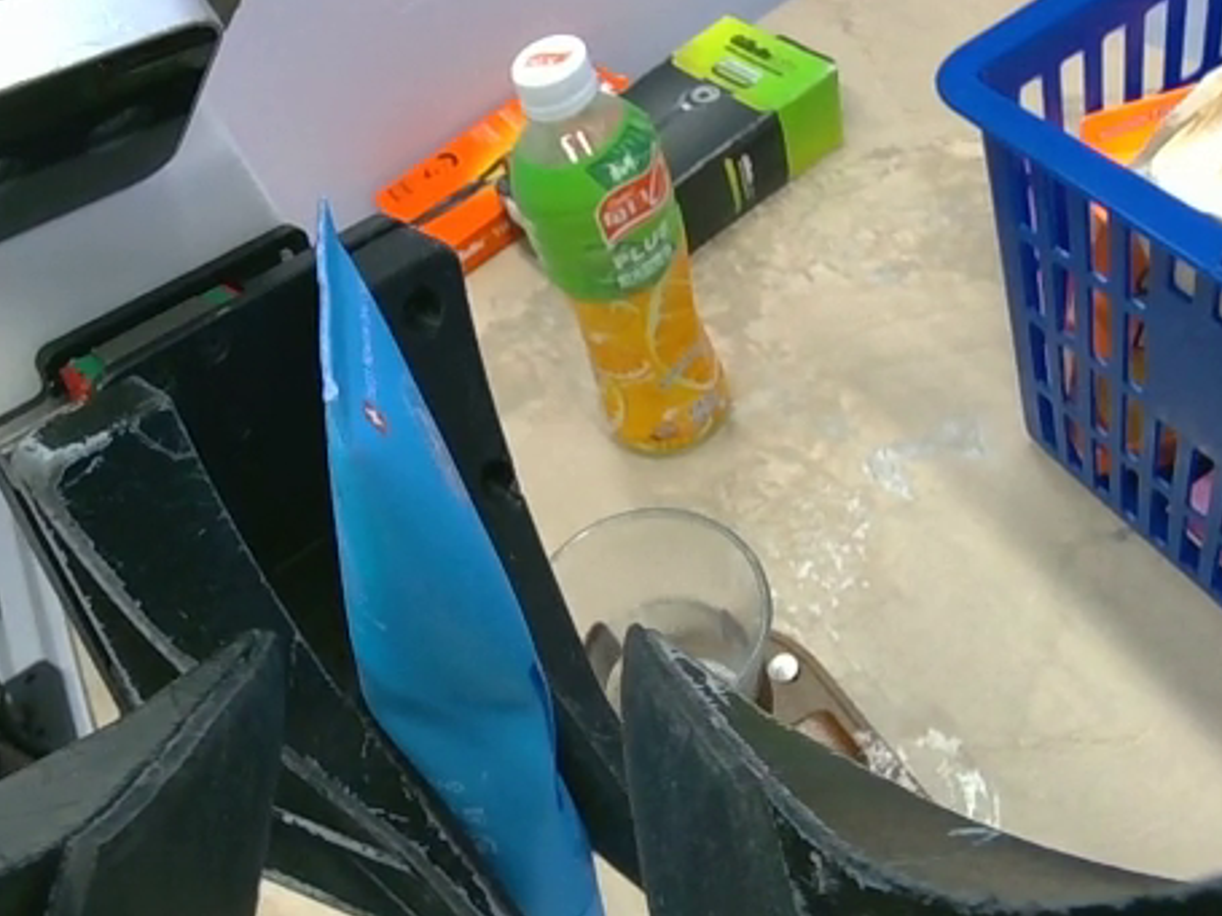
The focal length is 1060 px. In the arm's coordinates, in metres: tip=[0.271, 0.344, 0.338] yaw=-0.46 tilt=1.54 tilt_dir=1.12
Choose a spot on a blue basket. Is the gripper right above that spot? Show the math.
Blue basket: pixel (1153, 339)
Going straight down, the gripper lands at: (446, 651)
Offset right in the picture ≈ 0.175 m
Offset up in the picture ≈ 0.176 m
Picture right, in the arm's axes = (cos(yaw), sin(yaw)) = (cos(-0.46), sin(-0.46)) = (0.896, -0.444)
Picture up, in the arm's axes = (-sin(yaw), cos(yaw)) = (0.444, 0.896)
Move = offset right × picture right + offset up × picture up = 0.175 × (0.896, -0.444) + 0.176 × (0.444, 0.896) = (0.235, 0.080) m
Goal = tip + move = (0.271, 0.344) + (0.235, 0.080) = (0.506, 0.424) m
Distance to move = √(0.235² + 0.080²) = 0.248 m
Lined up (within 0.02 m)? 0.248 ≥ 0.02, so no
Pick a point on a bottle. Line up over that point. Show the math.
Bottle: pixel (586, 170)
Going straight down, the gripper lands at: (446, 651)
Offset right in the picture ≈ 0.009 m
Offset up in the picture ≈ 0.280 m
Picture right, in the arm's axes = (cos(yaw), sin(yaw)) = (cos(-0.46), sin(-0.46)) = (0.896, -0.444)
Picture up, in the arm's axes = (-sin(yaw), cos(yaw)) = (0.444, 0.896)
Move = offset right × picture right + offset up × picture up = 0.009 × (0.896, -0.444) + 0.280 × (0.444, 0.896) = (0.132, 0.247) m
Goal = tip + move = (0.271, 0.344) + (0.132, 0.247) = (0.403, 0.591) m
Distance to move = √(0.132² + 0.247²) = 0.280 m
Already lined up (within 0.02 m)? 0.280 ≥ 0.02, so no
